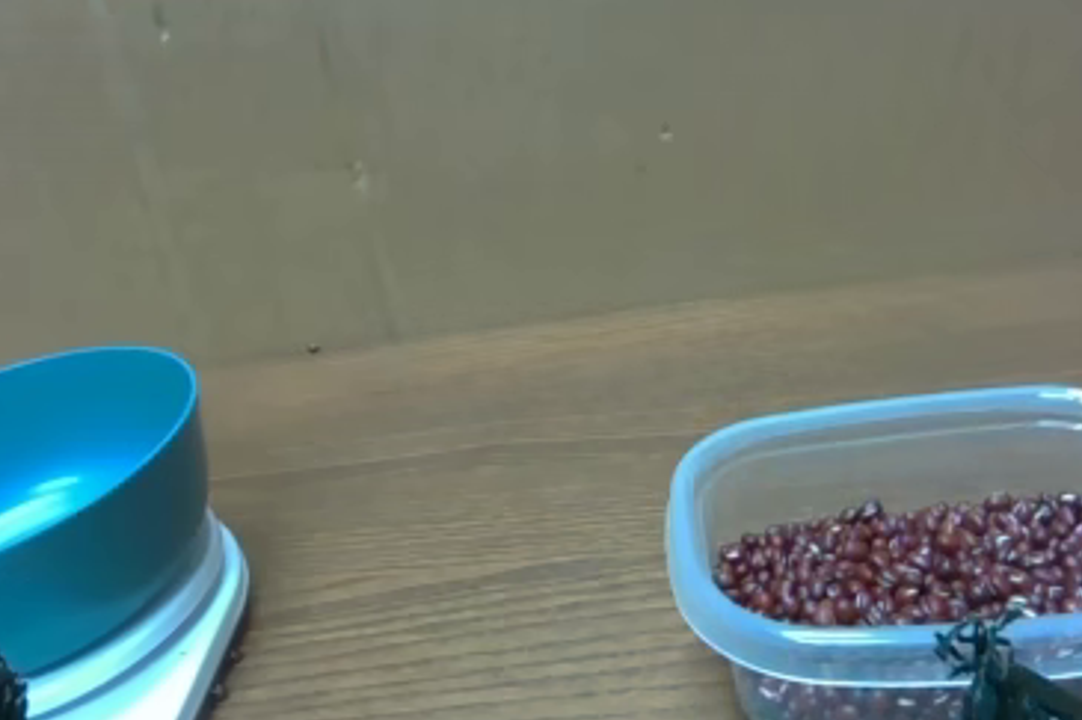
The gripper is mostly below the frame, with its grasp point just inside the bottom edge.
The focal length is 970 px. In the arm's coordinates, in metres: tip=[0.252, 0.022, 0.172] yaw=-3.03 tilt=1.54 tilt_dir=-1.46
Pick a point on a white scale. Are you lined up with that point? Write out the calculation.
White scale: at (120, 703)
Where the gripper would land if it went straight down: below the image
Error right in the image ≈ -0.167 m
Error up in the image ≈ 0.182 m
Image right, in the arm's axes = (cos(yaw), sin(yaw)) = (cos(-3.03), sin(-3.03)) = (-0.994, -0.111)
Image up, in the arm's axes = (-sin(yaw), cos(yaw)) = (0.111, -0.994)
Move = error right × image right + error up × image up = -0.167 × (-0.994, -0.111) + 0.182 × (0.111, -0.994) = (0.186, -0.162) m
Goal = tip + move = (0.252, 0.022) + (0.186, -0.162) = (0.438, -0.140) m
Distance to move = √(0.186² + (-0.162)²) = 0.247 m
Lined up (within 0.02 m)? 0.247 ≥ 0.02, so no
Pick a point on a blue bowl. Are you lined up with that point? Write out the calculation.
Blue bowl: at (13, 487)
Where the gripper would land if it went straight down: below the image
Error right in the image ≈ -0.249 m
Error up in the image ≈ 0.295 m
Image right, in the arm's axes = (cos(yaw), sin(yaw)) = (cos(-3.03), sin(-3.03)) = (-0.994, -0.111)
Image up, in the arm's axes = (-sin(yaw), cos(yaw)) = (0.111, -0.994)
Move = error right × image right + error up × image up = -0.249 × (-0.994, -0.111) + 0.295 × (0.111, -0.994) = (0.280, -0.266) m
Goal = tip + move = (0.252, 0.022) + (0.280, -0.266) = (0.532, -0.244) m
Distance to move = √(0.280² + (-0.266)²) = 0.386 m
Lined up (within 0.02 m)? 0.386 ≥ 0.02, so no
